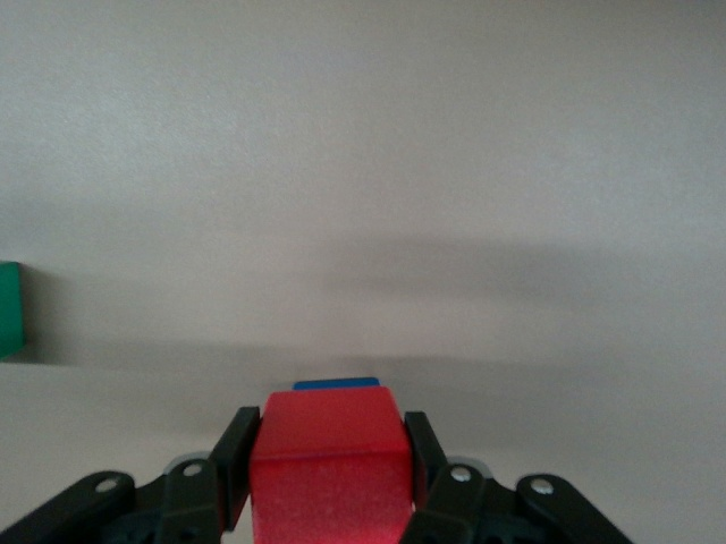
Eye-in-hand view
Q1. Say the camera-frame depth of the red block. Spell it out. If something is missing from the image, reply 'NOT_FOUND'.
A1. Thirteen centimetres

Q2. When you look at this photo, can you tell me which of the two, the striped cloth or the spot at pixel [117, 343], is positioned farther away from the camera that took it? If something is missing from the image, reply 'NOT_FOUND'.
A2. NOT_FOUND

